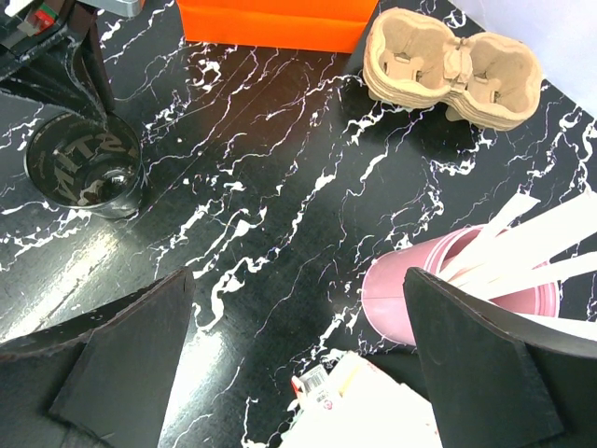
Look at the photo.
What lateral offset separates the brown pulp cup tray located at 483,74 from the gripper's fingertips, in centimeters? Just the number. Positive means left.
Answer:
-23.6
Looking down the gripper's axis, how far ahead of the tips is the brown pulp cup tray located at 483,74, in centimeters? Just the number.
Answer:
36.8
